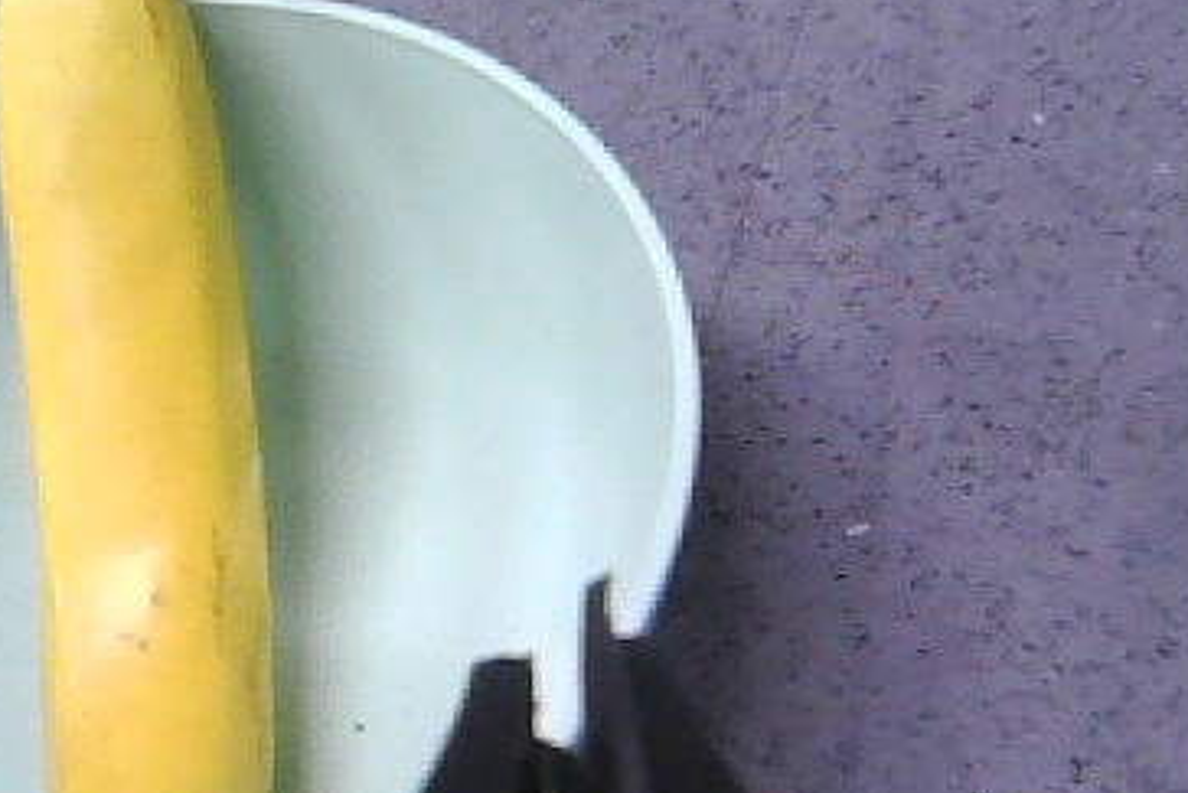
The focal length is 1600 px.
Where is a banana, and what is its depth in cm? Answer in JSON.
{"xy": [106, 119], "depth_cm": 27.4}
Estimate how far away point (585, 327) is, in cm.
28.1
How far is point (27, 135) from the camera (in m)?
0.275
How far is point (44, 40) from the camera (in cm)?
27.3
